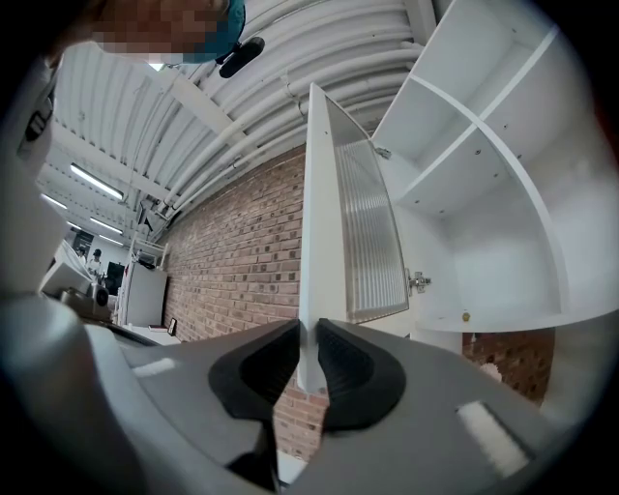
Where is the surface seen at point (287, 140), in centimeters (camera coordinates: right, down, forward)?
(-19.2, -90.9, 110.3)

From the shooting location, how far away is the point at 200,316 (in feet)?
3.293

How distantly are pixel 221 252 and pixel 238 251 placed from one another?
0.232m

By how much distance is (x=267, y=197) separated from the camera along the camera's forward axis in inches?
41.57

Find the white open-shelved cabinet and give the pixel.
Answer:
[484, 192]

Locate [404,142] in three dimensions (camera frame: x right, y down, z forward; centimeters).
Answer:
(38.1, -41.2, 45.3)

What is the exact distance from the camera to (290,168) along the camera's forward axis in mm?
1058

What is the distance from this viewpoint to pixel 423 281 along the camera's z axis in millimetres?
291

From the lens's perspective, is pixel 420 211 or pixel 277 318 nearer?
pixel 420 211

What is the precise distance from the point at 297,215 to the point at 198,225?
4.950 feet

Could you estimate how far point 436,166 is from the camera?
229 millimetres

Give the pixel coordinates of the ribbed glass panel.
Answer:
(369, 230)

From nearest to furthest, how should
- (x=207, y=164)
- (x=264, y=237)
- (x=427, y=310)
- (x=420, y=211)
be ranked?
(x=427, y=310) → (x=420, y=211) → (x=264, y=237) → (x=207, y=164)

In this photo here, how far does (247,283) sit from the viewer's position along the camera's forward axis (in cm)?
86.2

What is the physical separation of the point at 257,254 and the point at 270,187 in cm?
55.7

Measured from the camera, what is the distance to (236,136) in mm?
1197

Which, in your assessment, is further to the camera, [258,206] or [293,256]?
[258,206]

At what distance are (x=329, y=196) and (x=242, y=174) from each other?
1673 millimetres

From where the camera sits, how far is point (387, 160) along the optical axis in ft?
1.448
